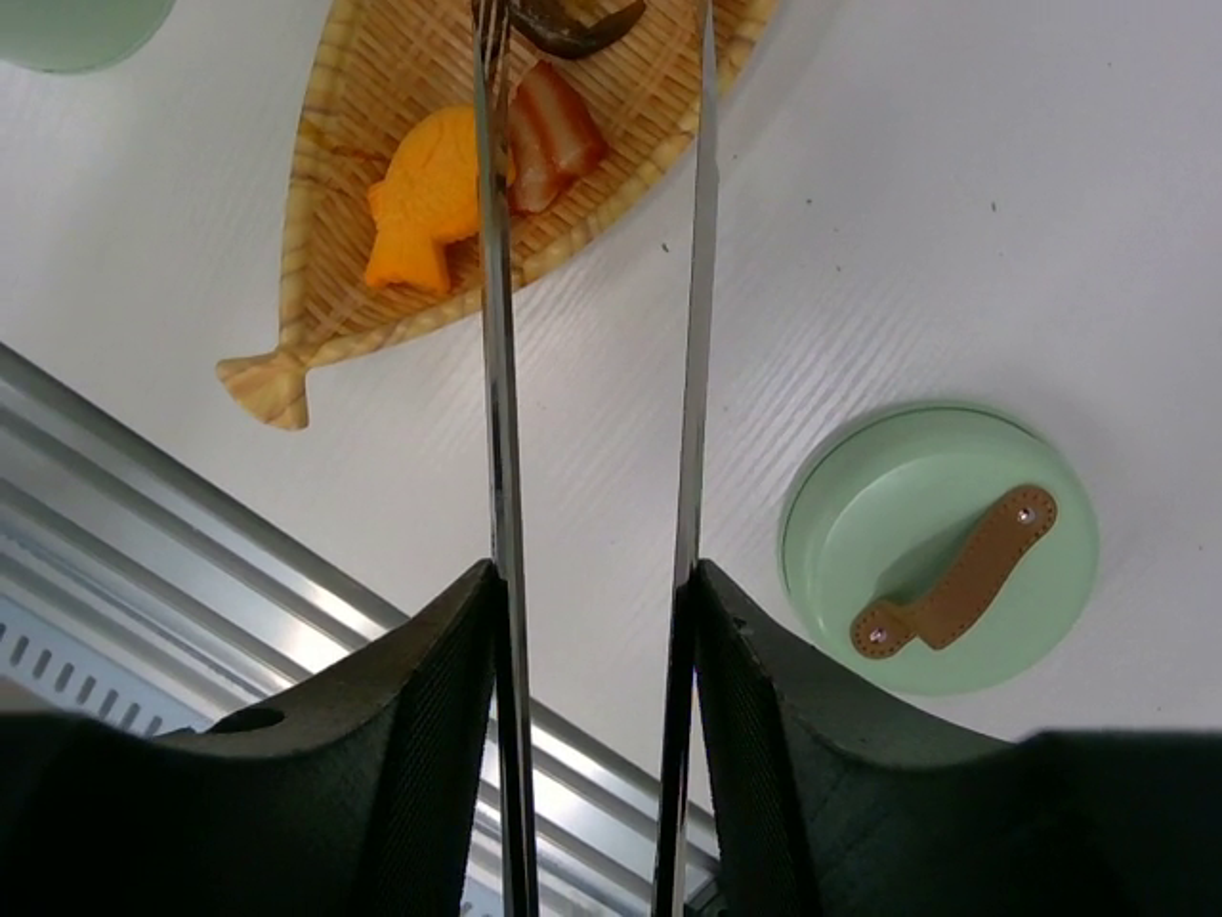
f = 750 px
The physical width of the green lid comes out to 10.6 cm.
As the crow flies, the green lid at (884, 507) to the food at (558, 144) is 15.8 cm.
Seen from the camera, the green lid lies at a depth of 25.3 cm.
